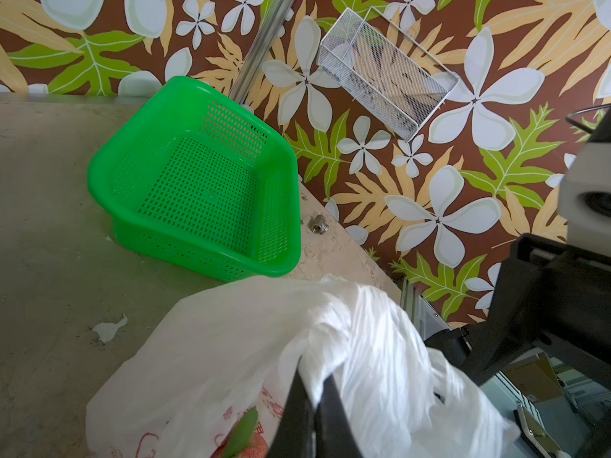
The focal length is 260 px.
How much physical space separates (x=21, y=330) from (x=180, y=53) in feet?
1.774

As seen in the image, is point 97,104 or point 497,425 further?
point 97,104

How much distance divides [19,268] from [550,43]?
874 mm

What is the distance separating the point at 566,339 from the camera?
15.5cm

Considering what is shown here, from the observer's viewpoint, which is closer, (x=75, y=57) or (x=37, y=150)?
(x=37, y=150)

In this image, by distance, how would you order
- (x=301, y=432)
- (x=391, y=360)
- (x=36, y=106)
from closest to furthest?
(x=301, y=432), (x=391, y=360), (x=36, y=106)

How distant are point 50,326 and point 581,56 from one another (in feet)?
2.913

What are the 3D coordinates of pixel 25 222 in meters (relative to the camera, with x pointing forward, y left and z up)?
(0.294, 0.307, 0.007)

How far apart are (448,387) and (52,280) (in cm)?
36.6

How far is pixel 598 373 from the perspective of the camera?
14.3 cm

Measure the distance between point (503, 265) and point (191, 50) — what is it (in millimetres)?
683

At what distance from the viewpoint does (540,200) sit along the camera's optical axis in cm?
56.7

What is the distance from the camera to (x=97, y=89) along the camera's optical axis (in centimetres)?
48.6

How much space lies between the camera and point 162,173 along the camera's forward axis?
1.447 feet

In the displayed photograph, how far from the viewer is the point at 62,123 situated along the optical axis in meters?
0.392

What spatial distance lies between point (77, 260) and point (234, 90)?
637 millimetres

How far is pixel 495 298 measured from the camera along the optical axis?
15.2 cm

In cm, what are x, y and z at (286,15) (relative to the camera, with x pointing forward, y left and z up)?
(67.1, 4.9, 52.8)

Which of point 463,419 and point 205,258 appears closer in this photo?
point 463,419

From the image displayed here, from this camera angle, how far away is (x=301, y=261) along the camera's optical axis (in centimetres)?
53.4

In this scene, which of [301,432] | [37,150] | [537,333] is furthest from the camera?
[37,150]

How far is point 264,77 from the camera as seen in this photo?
75.7 cm

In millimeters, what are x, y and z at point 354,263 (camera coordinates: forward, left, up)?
(655, -127, -84)
